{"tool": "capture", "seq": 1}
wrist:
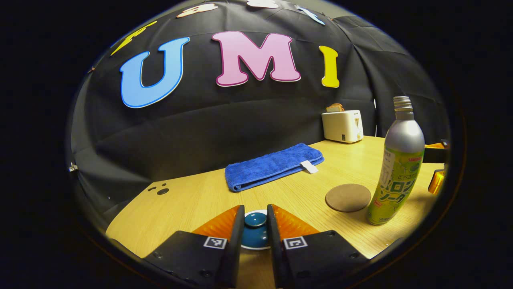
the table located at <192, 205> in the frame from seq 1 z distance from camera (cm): 26
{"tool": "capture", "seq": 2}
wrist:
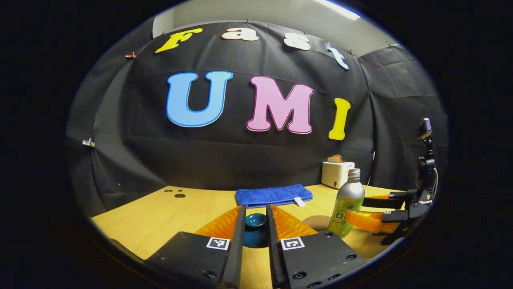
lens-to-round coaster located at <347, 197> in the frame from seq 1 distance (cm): 18
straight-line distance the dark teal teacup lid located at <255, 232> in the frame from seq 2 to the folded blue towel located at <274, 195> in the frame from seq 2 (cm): 41
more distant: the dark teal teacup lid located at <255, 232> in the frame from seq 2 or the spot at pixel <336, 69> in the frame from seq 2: spot at pixel <336, 69> in the frame from seq 2
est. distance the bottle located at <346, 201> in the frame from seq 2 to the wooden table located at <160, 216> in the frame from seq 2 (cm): 46
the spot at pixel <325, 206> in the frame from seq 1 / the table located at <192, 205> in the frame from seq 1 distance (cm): 29
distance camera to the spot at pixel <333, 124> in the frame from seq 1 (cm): 52
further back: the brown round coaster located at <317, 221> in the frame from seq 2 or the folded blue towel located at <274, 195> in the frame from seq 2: folded blue towel
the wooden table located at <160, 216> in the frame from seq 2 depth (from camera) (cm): 24
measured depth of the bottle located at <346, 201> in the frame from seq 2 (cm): 16
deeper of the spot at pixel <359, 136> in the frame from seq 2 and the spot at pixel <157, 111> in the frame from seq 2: spot at pixel <359, 136> in the frame from seq 2
